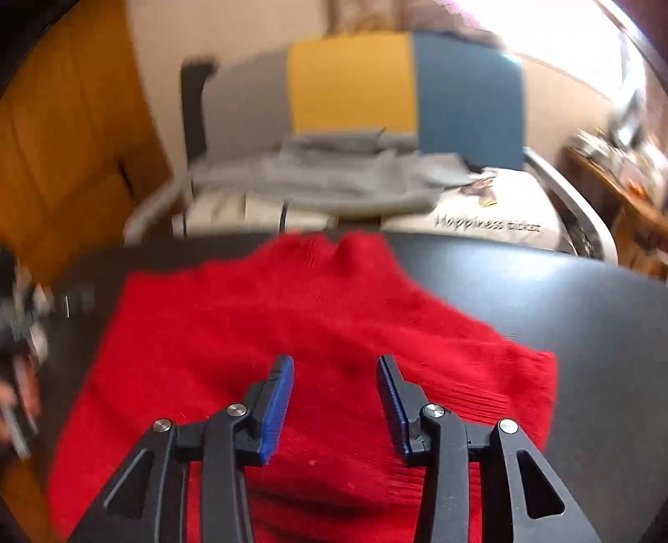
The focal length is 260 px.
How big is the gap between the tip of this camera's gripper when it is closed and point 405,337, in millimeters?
81

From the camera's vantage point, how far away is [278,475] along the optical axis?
134 mm

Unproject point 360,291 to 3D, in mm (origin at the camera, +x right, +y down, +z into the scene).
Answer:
(25, -2, 238)

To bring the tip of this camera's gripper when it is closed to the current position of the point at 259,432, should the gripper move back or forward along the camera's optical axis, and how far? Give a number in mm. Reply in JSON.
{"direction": "back", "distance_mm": 60}

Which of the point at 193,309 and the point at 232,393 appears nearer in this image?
the point at 232,393

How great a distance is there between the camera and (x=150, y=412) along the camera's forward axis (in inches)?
6.53

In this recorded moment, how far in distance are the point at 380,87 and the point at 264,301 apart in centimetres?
71.9

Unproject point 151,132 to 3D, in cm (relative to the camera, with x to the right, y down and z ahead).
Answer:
(-99.5, -88.3, 92.7)

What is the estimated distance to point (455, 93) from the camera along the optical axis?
1.702 ft

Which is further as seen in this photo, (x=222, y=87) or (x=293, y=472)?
(x=222, y=87)

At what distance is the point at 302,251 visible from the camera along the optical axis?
270 mm

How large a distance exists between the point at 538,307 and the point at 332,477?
263 millimetres

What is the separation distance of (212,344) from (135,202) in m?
1.227

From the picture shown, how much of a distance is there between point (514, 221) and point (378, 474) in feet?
1.965

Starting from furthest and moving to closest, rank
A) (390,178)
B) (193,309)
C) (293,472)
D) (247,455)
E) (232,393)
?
(390,178)
(193,309)
(232,393)
(293,472)
(247,455)

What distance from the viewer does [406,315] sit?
0.708 ft

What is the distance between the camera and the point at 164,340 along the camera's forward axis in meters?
0.212

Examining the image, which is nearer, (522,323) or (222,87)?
(522,323)

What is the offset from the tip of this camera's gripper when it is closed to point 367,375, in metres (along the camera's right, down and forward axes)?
(0.022, 0.020, 0.042)

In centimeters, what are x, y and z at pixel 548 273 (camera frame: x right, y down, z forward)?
(27.9, -2.6, 24.6)

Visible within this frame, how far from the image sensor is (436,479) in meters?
0.048

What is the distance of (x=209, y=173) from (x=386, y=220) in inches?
22.61

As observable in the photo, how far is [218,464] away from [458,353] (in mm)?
182

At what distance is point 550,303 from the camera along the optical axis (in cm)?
21.8

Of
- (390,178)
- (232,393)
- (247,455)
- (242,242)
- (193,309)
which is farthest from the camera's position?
(390,178)

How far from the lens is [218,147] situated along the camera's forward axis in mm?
773

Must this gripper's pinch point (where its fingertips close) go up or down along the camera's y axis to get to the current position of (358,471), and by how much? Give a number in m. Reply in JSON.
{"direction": "down", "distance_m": 0.076}
